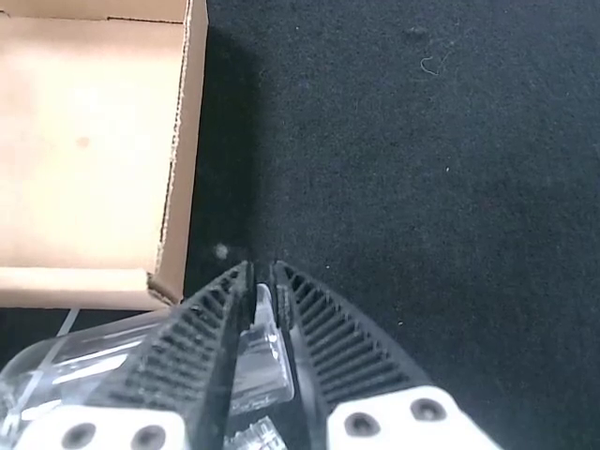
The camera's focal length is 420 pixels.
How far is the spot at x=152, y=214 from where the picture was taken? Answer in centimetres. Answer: 19 centimetres
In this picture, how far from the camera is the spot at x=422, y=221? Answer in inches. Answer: 8 inches
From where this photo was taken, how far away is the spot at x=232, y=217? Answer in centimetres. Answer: 19 centimetres
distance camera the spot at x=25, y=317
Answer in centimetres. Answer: 17 centimetres
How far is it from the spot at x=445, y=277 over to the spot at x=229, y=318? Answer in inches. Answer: 5 inches
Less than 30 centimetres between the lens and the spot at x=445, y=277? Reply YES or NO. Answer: YES
